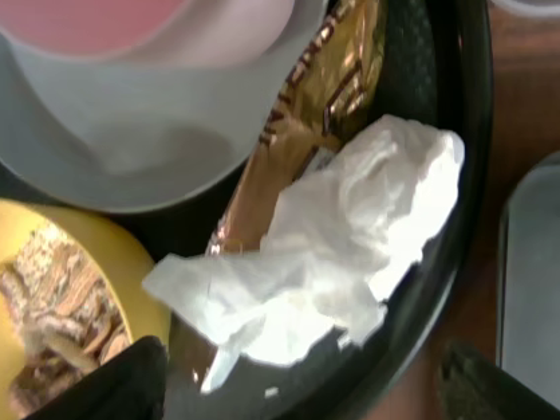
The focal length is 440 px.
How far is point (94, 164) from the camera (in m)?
0.202
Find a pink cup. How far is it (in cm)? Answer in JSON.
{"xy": [93, 11], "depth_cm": 9.9}
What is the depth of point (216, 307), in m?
0.124
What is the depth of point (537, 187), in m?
0.157
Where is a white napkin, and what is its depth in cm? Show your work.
Location: (265, 299)
Opposite edges: (206, 337), (458, 174)
Apparent size = sqrt((458 - 206)**2 + (337 - 174)**2) = 300 px
Real size ~ 8.8 cm
Distance = focal length * real size / apparent size = 440 * 8.8 / 300 = 12.9 cm
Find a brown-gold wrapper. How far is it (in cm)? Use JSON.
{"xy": [319, 112], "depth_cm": 15.2}
